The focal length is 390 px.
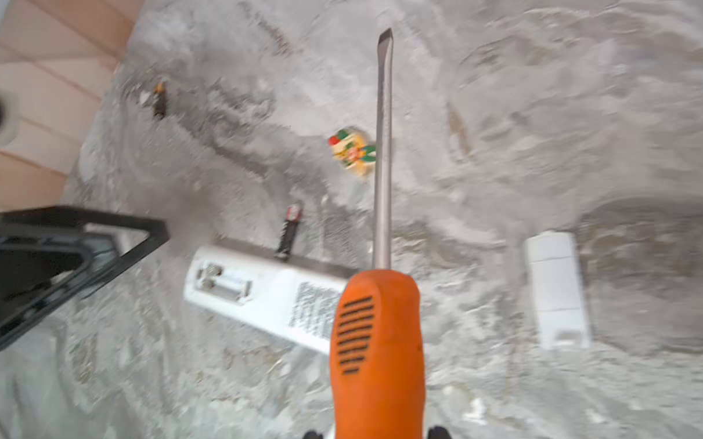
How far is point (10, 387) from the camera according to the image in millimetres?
478

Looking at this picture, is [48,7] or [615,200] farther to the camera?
[48,7]

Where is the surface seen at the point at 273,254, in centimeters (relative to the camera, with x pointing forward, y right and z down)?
(32.7, -6.5, 2.7)

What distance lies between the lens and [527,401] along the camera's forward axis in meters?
0.208

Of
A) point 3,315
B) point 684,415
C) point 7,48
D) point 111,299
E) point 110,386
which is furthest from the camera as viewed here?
point 7,48

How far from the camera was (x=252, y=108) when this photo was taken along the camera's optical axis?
15.32 inches

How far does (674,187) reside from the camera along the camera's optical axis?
200 mm

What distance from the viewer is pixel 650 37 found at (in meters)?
0.226

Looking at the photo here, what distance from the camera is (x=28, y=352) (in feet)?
1.568

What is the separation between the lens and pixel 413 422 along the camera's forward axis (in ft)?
0.250

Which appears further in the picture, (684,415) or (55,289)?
(55,289)

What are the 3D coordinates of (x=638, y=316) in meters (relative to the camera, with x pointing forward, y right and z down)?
(0.193, 0.149, 0.047)

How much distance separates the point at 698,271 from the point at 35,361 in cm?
62.0

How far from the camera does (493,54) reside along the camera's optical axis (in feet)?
0.899

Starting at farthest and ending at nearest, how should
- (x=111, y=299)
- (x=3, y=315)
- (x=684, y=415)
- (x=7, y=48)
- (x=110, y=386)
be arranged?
(x=7, y=48) > (x=111, y=299) > (x=110, y=386) > (x=3, y=315) > (x=684, y=415)

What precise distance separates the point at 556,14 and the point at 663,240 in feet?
0.509

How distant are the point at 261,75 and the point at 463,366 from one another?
0.315 metres

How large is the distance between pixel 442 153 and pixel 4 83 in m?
0.587

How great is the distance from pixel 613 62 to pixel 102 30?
2.173 ft

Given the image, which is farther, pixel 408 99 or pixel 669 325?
pixel 408 99

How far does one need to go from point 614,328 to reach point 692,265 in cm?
4.7

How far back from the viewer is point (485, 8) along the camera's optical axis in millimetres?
287

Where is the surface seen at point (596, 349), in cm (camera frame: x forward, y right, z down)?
(19.8, 13.0, 6.5)
